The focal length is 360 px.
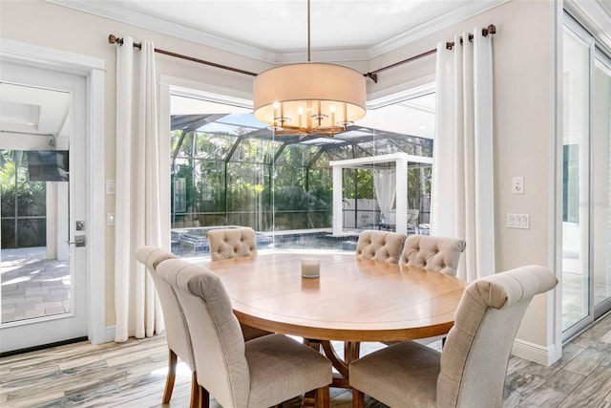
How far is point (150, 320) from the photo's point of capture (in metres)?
3.14

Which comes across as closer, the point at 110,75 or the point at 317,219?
the point at 110,75

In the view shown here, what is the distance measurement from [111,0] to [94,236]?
1.93 meters

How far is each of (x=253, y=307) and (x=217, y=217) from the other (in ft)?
8.86

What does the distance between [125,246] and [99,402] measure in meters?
1.26

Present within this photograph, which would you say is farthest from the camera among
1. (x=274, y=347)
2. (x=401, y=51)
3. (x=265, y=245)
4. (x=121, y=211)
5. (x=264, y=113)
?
(x=265, y=245)

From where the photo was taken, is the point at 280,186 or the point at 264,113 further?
the point at 280,186

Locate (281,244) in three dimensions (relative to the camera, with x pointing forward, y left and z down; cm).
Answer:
(457, 31, 51)

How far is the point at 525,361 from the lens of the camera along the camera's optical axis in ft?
8.72

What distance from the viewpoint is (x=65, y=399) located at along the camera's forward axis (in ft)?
7.04

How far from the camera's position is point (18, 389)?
7.43 feet

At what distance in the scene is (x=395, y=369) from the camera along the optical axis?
154 cm

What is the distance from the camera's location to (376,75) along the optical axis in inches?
154

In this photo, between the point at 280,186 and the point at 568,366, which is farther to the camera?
the point at 280,186

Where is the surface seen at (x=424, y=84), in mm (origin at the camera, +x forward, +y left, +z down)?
(3457, -1147, -1151)

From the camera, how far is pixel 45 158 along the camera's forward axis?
117 inches

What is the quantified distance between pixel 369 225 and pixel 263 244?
4.41ft

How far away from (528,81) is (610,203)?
2.13 metres

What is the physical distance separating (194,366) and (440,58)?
119 inches

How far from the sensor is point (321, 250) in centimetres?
488

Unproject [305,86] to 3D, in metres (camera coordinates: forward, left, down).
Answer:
(1.99, 0.00, -0.65)

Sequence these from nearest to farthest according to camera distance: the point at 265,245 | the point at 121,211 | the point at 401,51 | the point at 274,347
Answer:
1. the point at 274,347
2. the point at 121,211
3. the point at 401,51
4. the point at 265,245

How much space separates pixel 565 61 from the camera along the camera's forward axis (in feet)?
9.61
